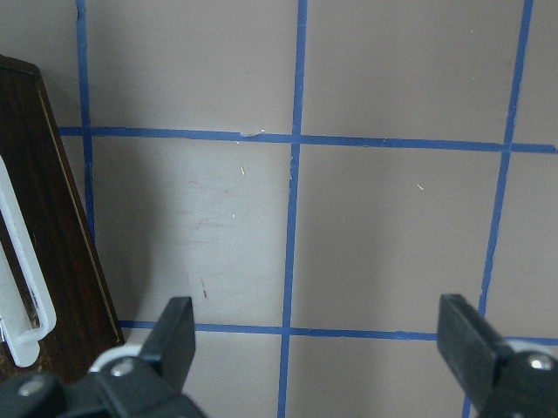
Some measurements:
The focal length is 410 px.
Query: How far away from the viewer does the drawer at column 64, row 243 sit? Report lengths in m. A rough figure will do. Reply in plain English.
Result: The camera is separated from the drawer at column 64, row 243 by 0.43 metres.
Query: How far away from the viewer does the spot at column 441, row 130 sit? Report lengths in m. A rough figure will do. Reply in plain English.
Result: The camera is separated from the spot at column 441, row 130 by 0.45 metres.
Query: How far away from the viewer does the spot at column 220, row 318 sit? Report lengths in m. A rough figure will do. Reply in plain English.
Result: The camera is separated from the spot at column 220, row 318 by 0.50 metres.
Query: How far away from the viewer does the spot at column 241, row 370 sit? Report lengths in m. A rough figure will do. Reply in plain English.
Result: The camera is separated from the spot at column 241, row 370 by 0.52 metres.
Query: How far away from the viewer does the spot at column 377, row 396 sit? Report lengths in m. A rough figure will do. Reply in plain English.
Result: The camera is separated from the spot at column 377, row 396 by 0.52 metres.
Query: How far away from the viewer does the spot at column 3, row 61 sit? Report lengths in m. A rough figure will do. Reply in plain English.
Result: The camera is separated from the spot at column 3, row 61 by 0.39 metres.
